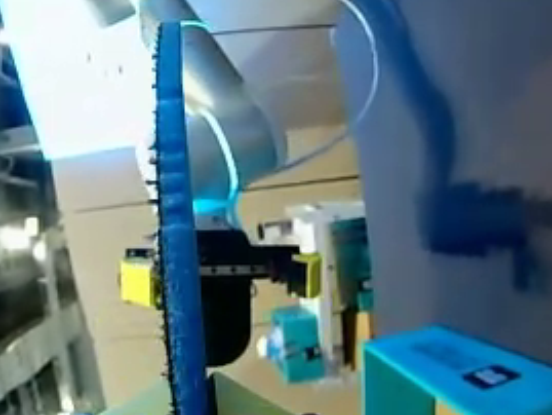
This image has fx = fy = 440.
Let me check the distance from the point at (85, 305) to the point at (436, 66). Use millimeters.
2198
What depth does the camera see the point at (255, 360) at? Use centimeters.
241.3
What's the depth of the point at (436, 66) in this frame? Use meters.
0.600
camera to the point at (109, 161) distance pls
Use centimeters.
207.4
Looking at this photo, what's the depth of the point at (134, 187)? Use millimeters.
2122
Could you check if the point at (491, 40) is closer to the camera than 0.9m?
Yes
